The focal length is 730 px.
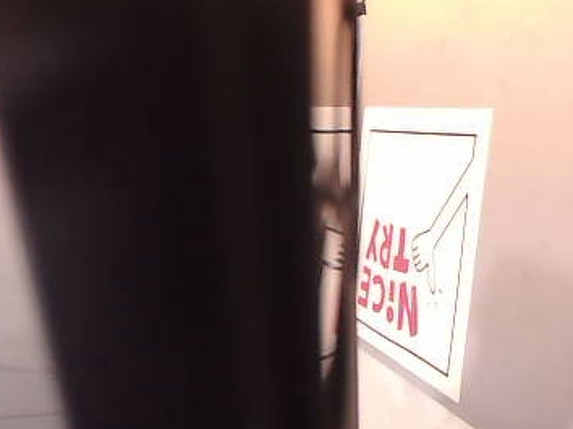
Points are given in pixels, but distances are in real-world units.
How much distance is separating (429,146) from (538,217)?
0.208ft

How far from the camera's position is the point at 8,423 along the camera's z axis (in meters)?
1.190

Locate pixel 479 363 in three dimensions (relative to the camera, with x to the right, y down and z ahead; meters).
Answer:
(0.057, 0.044, 0.211)

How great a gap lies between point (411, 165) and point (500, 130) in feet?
0.176

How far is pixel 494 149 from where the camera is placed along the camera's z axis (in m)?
0.208

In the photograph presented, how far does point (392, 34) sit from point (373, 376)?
0.488ft

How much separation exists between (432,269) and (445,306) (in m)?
0.014

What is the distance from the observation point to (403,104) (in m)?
0.263

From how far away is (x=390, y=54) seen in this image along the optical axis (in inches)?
10.81

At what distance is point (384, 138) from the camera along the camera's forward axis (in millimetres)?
277

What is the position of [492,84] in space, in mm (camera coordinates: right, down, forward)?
(60, -38, 211)

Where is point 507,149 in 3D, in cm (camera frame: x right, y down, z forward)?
(6.2, -1.8, 20.2)

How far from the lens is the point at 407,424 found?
0.294 meters

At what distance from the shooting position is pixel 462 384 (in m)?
0.220

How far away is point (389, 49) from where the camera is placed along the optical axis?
27.6 cm

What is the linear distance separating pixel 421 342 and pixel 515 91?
92mm

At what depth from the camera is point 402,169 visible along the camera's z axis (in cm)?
26.3
